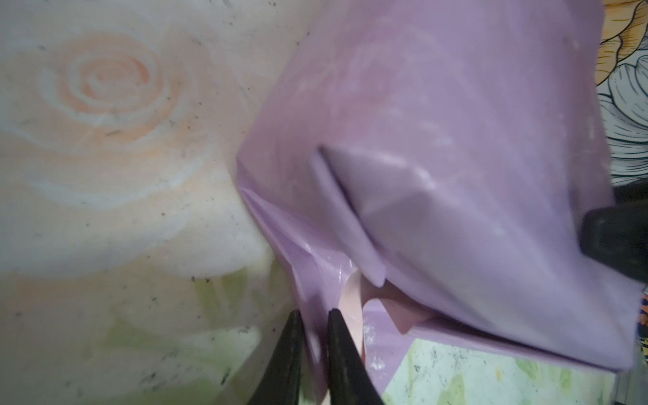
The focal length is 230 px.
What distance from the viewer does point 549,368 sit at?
211 mm

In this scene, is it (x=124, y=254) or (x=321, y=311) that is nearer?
(x=124, y=254)

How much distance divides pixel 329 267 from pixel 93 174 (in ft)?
0.305

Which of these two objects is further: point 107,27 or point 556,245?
point 107,27

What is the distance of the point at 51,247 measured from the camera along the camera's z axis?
0.067m

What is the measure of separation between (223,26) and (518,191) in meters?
0.128

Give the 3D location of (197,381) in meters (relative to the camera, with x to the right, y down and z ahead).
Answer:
(-0.041, 0.060, 0.079)

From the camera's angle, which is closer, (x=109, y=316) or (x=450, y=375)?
(x=109, y=316)

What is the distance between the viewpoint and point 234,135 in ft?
0.327

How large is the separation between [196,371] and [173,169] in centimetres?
6.8

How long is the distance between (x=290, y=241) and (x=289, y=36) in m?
0.102

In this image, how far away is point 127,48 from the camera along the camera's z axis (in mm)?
85

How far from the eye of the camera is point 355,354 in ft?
0.228

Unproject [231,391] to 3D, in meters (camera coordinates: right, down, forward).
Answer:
(-0.031, 0.067, 0.083)

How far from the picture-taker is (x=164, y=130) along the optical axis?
0.285 ft

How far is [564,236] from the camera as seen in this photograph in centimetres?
6.5

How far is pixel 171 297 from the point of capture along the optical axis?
0.259ft

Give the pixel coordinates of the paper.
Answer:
(455, 139)
